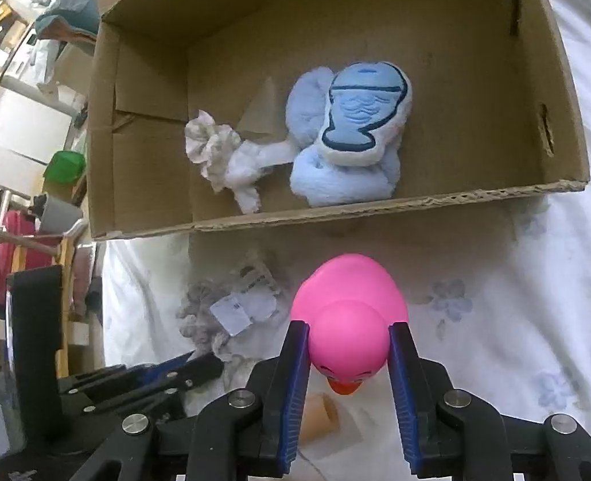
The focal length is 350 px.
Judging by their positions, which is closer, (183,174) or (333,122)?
(333,122)

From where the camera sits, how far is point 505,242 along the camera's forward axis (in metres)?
0.16

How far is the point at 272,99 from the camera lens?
230 mm

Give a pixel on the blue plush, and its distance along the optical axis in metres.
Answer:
(348, 139), 0.157 metres

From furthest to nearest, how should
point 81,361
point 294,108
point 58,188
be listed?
point 58,188 > point 81,361 > point 294,108

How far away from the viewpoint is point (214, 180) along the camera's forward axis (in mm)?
247

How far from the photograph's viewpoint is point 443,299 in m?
0.17

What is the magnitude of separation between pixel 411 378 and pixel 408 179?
0.14 metres

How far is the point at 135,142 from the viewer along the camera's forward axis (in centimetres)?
25.8

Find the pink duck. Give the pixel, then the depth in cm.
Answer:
(350, 306), 11.4 cm

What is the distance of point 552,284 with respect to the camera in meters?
0.14

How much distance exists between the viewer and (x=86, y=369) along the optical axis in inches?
51.60

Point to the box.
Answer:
(554, 87)

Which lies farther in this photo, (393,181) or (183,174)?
(183,174)

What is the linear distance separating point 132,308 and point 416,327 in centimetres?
27.6

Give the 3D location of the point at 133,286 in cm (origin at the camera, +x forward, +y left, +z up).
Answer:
(33.3, 16.7, -4.6)

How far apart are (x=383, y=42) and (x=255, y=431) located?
226 mm

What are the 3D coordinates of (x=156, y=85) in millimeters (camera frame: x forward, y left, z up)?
(273, 126, 133)

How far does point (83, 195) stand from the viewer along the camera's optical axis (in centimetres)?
177.8

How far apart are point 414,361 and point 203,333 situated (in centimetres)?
17.3
